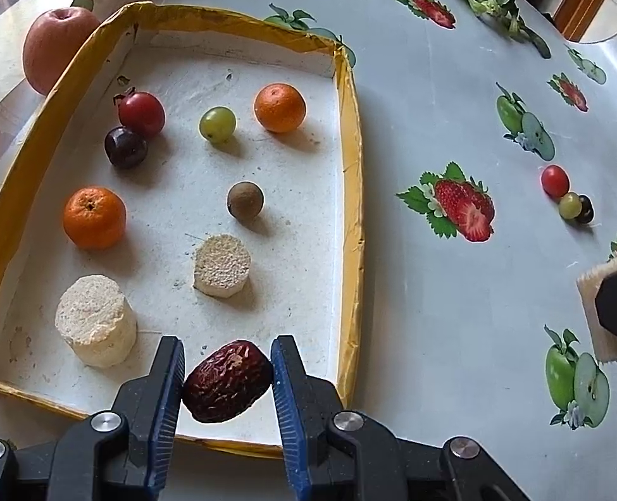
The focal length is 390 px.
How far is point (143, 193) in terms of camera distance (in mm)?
224

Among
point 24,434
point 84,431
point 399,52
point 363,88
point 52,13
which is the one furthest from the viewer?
point 399,52

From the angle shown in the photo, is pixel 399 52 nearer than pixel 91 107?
No

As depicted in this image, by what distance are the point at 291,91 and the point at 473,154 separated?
0.181m

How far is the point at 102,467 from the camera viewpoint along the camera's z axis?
61 mm

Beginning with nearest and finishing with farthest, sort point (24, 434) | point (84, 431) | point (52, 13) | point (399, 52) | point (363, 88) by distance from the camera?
point (84, 431) < point (24, 434) < point (52, 13) < point (363, 88) < point (399, 52)

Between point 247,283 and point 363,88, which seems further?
point 363,88

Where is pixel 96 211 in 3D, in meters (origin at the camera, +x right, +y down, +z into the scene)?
(-0.109, -0.021, 0.180)

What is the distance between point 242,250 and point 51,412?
0.437 ft

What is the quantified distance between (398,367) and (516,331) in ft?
0.343

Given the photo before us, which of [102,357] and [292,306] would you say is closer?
[102,357]

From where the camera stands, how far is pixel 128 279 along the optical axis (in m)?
0.197

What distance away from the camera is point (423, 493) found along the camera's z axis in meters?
0.070

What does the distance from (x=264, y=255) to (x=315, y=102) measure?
0.470 ft

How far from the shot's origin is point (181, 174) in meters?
0.237

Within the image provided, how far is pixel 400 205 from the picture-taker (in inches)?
10.82

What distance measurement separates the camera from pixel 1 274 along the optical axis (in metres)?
0.156

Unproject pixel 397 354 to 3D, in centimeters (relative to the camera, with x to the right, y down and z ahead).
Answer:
(5.4, 6.0, 22.1)

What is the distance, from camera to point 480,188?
0.310 meters

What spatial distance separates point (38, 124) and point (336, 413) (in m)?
0.214

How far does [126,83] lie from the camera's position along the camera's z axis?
0.844ft

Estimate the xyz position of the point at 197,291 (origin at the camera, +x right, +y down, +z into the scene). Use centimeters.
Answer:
(-6.0, 2.3, 20.5)

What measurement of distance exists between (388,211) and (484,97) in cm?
21.1
